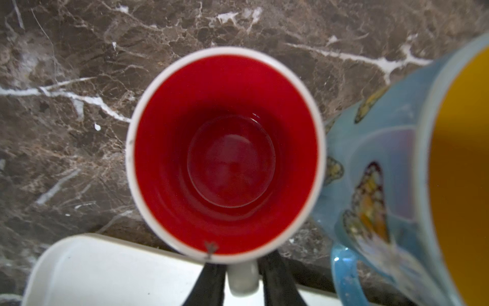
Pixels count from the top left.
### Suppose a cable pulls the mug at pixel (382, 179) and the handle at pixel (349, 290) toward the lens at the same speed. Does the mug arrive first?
Yes.

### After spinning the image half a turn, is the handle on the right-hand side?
No.

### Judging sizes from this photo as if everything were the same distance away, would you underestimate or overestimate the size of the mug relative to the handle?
Overestimate.

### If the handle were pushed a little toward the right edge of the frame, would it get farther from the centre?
Yes.

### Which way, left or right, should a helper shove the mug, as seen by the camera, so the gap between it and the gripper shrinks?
Left.

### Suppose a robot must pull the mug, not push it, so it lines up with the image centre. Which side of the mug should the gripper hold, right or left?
Left.

